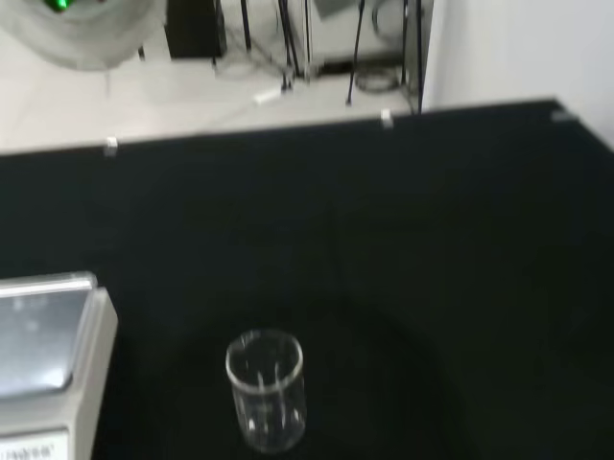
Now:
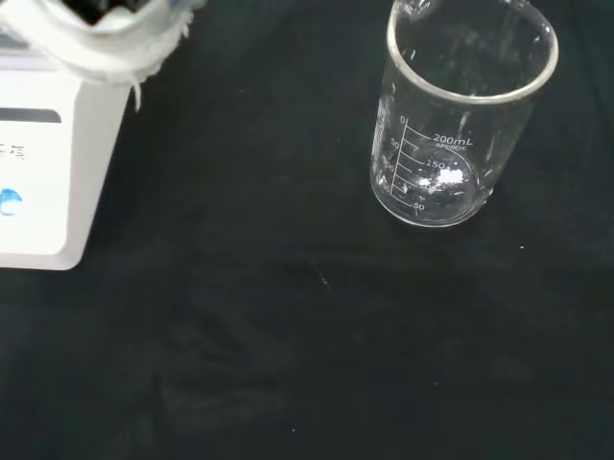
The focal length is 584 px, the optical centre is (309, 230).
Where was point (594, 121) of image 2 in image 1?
[361, 372]
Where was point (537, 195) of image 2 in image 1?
[332, 421]
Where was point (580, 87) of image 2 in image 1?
[354, 353]
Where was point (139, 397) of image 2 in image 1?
out of view
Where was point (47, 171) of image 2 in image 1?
[62, 459]
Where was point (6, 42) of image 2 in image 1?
[38, 394]
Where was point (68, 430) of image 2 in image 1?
out of view
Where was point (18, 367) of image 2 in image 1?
out of view
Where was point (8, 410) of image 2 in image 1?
out of view
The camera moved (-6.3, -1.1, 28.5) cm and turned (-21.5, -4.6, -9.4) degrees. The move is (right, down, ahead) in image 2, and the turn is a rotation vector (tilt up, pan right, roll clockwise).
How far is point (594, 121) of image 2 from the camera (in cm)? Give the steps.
In image 1: (361, 372)
Lens distortion: small
Without the rotation = (361, 372) rotated by (21.5, 4.6, 9.4) degrees = (402, 161)
Shift in x = 402 - 594 = -192 px
Pixels from centre = 402 - 309 = 93 px
Depth = (focal length * move right - pixels from centre * move ahead) / shift = (584 * (-6.3) - 93 * 28.5) / (-192) = (-3679.2 - 2650.5) / (-192) = -6329.7 / (-192) = 33.0 cm
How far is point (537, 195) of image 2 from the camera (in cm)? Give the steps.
In image 1: (332, 421)
Lens distortion: small
Without the rotation = (332, 421) rotated by (21.5, 4.6, 9.4) degrees = (365, 202)
Shift in x = 365 - 537 = -172 px
Pixels from centre = 365 - 309 = 56 px
Depth = (focal length * move right - pixels from centre * move ahead) / shift = (584 * (-6.3) - 56 * 28.5) / (-172) = (-3679.2 - 1596) / (-172) = -5275.2 / (-172) = 30.7 cm
